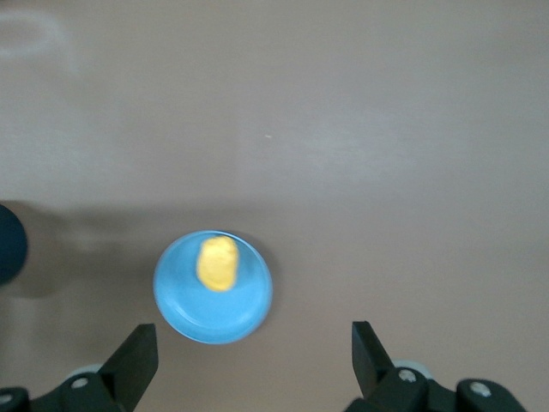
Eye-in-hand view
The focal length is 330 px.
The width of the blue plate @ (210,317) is 8 inches.
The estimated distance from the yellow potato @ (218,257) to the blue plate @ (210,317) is 5 inches.
